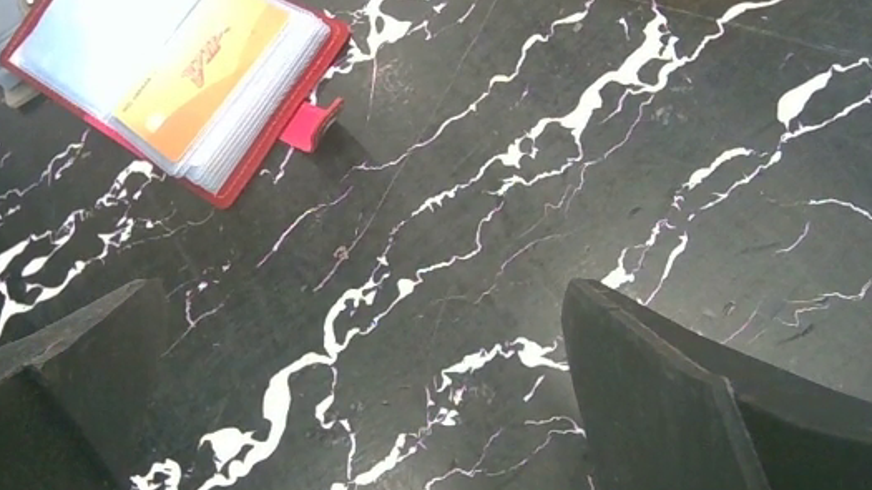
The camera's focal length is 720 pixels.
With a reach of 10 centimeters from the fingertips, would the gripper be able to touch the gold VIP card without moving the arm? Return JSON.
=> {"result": false}
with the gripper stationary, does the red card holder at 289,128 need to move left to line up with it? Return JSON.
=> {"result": false}
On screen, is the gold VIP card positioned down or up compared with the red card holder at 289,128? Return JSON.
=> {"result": "up"}
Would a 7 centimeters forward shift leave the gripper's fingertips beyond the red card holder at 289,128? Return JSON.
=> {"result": false}
